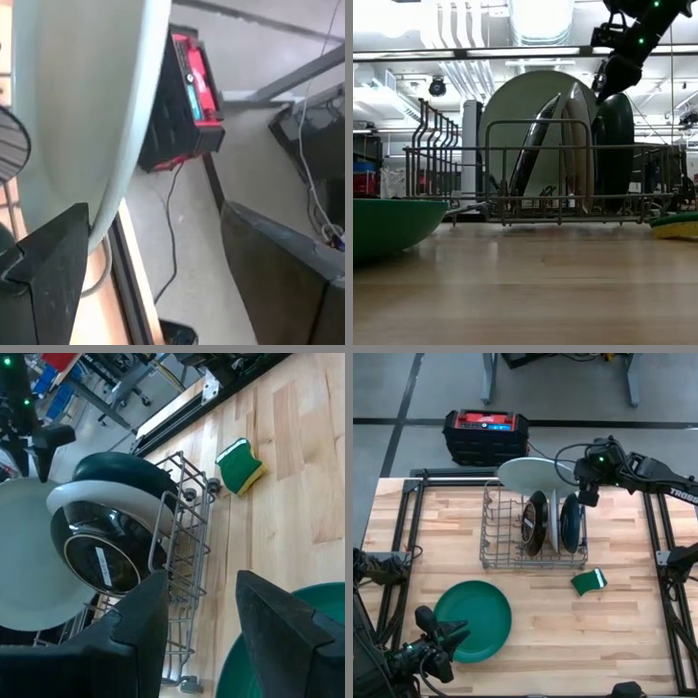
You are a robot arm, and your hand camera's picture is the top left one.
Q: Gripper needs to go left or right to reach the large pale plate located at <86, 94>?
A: left
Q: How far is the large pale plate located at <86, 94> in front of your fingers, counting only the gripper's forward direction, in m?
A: 0.046
